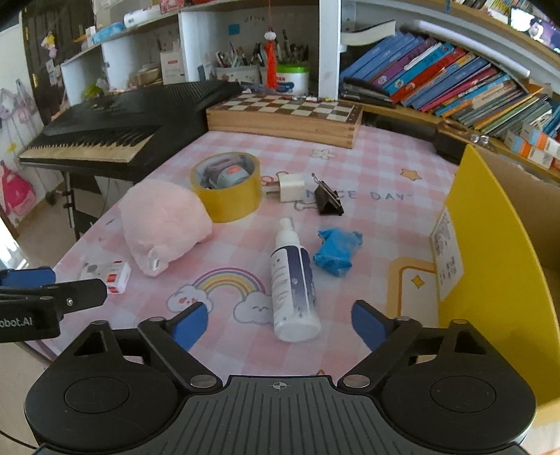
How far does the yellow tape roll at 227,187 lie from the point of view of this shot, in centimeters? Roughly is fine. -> About 27cm.
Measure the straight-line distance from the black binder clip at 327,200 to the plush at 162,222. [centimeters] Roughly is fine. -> It's about 17cm.
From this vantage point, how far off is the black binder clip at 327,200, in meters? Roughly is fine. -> Its depth is about 0.28m.
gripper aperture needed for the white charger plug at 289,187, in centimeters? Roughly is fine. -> The white charger plug at 289,187: about 3cm.
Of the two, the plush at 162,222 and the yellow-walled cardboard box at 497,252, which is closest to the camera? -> The closer one is the yellow-walled cardboard box.
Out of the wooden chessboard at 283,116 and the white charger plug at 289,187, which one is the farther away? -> Looks like the wooden chessboard.
